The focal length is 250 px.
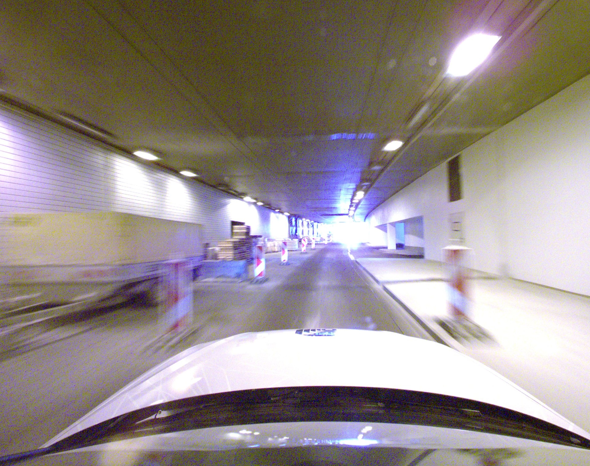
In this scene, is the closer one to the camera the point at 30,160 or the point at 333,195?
the point at 30,160

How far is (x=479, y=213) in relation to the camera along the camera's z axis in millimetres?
7784

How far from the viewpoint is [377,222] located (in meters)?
28.0

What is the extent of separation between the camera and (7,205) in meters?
5.76

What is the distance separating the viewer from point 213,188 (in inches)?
593

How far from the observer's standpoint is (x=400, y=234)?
90.5ft

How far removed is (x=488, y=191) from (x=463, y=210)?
151 cm

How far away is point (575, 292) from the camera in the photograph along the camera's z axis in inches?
184

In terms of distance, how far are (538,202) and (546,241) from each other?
94 cm

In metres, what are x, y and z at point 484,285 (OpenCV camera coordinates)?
(4.59, 1.27, 5.76)

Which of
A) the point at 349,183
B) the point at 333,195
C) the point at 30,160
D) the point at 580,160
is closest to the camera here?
the point at 580,160

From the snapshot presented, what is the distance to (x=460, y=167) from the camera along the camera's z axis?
8770 millimetres

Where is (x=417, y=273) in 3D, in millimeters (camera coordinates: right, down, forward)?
(4101, 1341, 8060)

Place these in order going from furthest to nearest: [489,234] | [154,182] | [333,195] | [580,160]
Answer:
[333,195]
[154,182]
[489,234]
[580,160]

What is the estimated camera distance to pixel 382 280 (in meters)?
7.37

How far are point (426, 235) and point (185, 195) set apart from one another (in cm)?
1200

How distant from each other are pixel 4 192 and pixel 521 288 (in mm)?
11429

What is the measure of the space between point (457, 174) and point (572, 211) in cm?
470

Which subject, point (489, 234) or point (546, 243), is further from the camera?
point (489, 234)

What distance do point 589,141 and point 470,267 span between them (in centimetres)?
501

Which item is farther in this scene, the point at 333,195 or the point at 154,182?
the point at 333,195

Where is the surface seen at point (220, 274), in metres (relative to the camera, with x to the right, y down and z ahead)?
(-2.59, 1.43, 9.06)

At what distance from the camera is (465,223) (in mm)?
8616
